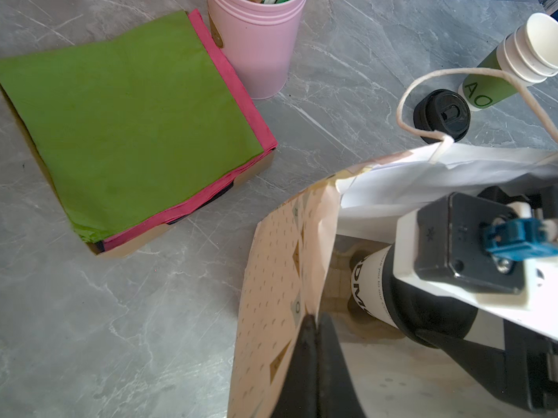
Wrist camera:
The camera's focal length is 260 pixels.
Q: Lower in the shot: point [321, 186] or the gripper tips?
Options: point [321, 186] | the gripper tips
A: the gripper tips
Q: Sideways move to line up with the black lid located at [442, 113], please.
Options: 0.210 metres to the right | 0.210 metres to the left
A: 0.210 metres to the right
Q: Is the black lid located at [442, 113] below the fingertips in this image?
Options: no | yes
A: no
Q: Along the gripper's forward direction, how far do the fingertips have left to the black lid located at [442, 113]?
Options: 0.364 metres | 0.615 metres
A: 0.364 metres
